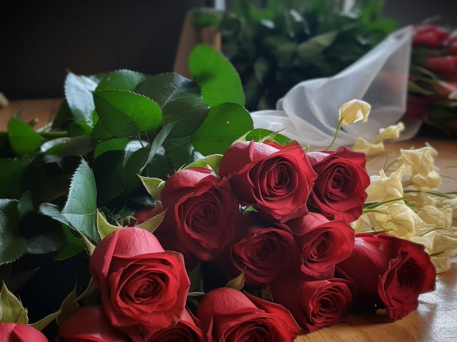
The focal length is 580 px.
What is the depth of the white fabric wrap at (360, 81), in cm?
99.2
